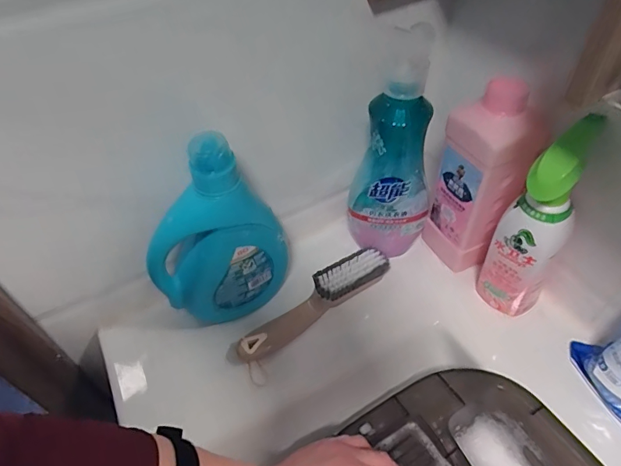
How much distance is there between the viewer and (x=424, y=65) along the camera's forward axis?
41.5 centimetres

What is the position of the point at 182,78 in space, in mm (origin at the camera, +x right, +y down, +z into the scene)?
(-151, -183, 512)

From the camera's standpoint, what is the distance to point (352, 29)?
1.701 ft

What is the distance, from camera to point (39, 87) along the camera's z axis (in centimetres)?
41.0

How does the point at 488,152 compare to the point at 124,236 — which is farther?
the point at 124,236

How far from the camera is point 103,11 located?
0.344 m

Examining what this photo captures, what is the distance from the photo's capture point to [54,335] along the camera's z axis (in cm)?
52.8

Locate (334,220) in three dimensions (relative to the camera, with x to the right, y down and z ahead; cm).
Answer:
(3.6, -1.8, 63.6)

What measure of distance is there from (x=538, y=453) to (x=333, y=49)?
0.505m

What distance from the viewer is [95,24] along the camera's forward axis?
0.356 metres

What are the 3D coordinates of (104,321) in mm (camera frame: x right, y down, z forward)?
(-256, 109, 538)

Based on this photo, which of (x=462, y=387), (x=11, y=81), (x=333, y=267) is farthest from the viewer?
(x=333, y=267)

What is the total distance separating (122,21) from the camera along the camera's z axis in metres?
0.370

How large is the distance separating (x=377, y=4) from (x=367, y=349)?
379 millimetres

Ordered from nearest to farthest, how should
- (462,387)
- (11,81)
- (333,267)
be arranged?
1. (11,81)
2. (462,387)
3. (333,267)

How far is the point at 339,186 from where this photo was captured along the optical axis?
0.598 m

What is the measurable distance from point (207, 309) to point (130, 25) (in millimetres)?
297

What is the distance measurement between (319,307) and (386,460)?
190 millimetres

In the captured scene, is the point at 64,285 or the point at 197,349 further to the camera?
the point at 197,349

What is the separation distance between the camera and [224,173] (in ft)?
1.294

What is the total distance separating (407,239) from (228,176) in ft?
0.898

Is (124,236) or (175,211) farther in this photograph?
(124,236)
